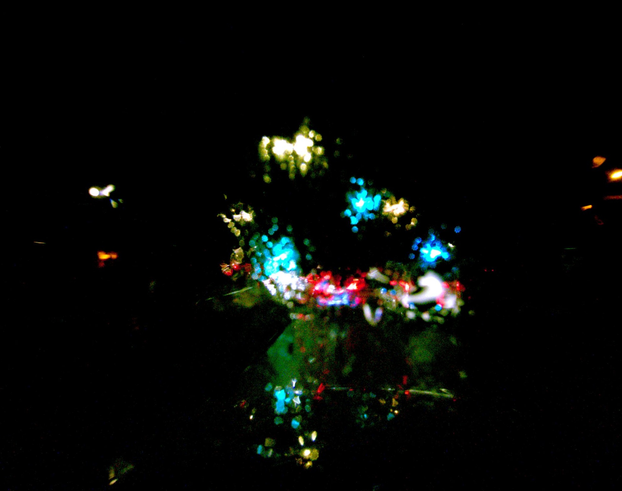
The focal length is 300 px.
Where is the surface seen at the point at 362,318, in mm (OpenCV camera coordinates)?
(1741, 2414, 9904)

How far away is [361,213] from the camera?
17062mm

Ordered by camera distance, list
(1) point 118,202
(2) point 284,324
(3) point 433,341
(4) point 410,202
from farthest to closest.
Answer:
(1) point 118,202, (4) point 410,202, (2) point 284,324, (3) point 433,341

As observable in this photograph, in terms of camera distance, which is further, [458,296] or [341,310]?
[341,310]

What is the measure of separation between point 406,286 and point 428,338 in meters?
1.49

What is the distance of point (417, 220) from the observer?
650 inches

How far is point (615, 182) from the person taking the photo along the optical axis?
40.7ft

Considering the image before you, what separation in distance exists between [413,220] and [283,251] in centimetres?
742

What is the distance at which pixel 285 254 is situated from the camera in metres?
16.3

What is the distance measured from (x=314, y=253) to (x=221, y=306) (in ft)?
179

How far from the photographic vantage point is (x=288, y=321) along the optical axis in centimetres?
958

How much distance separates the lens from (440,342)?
783 centimetres

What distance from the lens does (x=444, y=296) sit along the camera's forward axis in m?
7.94

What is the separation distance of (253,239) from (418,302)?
88.6ft

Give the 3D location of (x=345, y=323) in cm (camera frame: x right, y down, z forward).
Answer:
(116, 260, 998)

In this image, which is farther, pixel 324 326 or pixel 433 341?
pixel 324 326

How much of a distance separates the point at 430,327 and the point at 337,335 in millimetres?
3245

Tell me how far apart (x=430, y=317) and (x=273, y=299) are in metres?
12.0

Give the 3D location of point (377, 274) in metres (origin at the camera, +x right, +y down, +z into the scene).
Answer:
(11.67, 5.07, 52.34)

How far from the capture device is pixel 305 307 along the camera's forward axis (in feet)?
33.6

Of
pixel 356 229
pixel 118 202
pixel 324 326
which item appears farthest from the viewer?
pixel 356 229

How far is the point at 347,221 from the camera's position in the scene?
59395 mm

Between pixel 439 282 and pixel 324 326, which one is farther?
pixel 324 326
